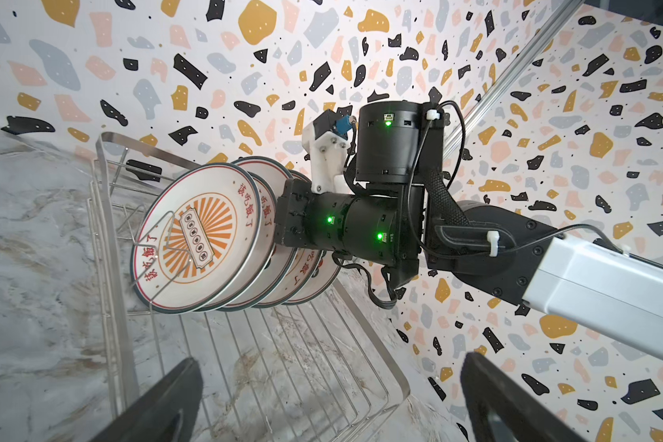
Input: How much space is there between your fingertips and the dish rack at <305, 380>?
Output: 0.351 m, roughly.
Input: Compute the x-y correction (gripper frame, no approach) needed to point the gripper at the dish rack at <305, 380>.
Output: Move 0.035 m to the left and 0.290 m down.
